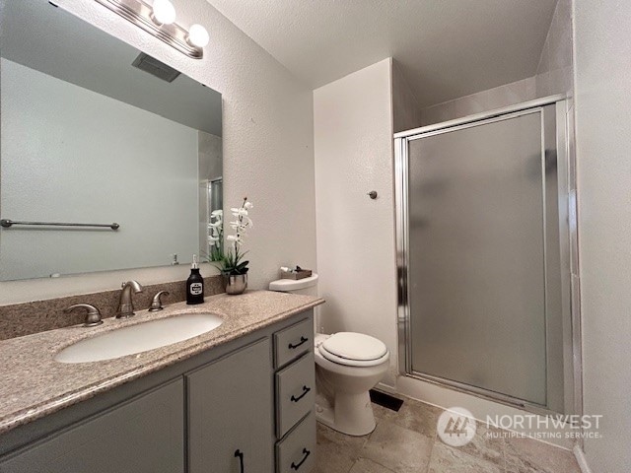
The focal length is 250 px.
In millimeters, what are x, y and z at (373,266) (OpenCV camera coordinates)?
(437, 228, 1861)

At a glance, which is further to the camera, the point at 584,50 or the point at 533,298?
the point at 533,298

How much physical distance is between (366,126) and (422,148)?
453 mm

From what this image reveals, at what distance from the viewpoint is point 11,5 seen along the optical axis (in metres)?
0.79

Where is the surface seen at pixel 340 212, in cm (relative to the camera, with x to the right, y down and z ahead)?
(21, -20, 201)

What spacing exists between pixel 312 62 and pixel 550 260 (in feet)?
6.54

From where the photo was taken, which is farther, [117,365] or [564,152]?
[564,152]

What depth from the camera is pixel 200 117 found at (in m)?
1.28

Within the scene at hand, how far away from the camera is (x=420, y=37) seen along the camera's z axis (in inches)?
63.7

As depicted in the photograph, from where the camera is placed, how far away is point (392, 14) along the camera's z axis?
4.71 ft

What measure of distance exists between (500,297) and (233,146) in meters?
1.83

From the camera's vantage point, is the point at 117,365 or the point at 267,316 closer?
the point at 117,365

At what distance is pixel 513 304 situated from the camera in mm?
1444

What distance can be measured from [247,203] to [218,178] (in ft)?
0.67

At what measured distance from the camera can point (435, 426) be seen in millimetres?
1448

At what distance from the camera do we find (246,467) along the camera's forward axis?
31.4 inches

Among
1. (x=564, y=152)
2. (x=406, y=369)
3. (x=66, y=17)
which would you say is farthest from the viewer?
(x=406, y=369)

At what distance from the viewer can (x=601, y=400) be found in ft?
3.26

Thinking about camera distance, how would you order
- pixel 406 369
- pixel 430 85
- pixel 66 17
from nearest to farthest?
pixel 66 17 < pixel 406 369 < pixel 430 85

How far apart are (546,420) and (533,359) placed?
12.1 inches

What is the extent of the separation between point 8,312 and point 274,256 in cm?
116

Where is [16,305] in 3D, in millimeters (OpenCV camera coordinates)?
(-907, 211, 745)

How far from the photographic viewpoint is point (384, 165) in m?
1.82
